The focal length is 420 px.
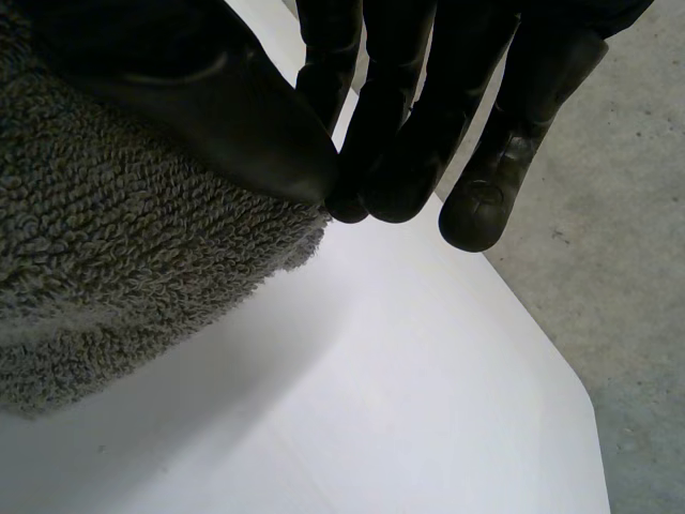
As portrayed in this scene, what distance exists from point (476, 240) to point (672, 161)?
0.611 meters

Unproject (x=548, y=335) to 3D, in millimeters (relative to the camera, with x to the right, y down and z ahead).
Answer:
(338, 132, 675)

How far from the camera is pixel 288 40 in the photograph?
1.990 ft

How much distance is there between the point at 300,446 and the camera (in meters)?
0.213

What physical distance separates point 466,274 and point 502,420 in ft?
0.697

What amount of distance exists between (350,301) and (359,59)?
0.516 metres

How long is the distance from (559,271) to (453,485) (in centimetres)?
46.7

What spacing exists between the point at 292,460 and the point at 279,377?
0.139 feet

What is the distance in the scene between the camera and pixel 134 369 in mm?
163

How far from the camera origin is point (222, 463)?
0.179 meters

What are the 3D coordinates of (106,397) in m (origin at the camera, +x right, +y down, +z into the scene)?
(-0.090, 0.056, 0.161)

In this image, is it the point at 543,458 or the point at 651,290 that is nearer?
the point at 543,458

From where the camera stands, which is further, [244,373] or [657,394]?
[657,394]

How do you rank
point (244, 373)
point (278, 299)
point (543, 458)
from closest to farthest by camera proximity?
point (244, 373) → point (278, 299) → point (543, 458)

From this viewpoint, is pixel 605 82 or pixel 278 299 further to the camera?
pixel 605 82

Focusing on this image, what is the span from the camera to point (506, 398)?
1.372 ft

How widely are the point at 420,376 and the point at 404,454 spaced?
7.4cm

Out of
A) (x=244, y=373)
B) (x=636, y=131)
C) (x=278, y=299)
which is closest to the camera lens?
(x=244, y=373)

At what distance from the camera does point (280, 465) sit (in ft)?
0.653

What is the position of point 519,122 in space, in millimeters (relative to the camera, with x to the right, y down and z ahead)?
(49, -36, 114)

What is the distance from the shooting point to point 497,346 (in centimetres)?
48.3

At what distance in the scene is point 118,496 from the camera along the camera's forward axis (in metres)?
0.147

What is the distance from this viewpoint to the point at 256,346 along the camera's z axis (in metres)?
0.230
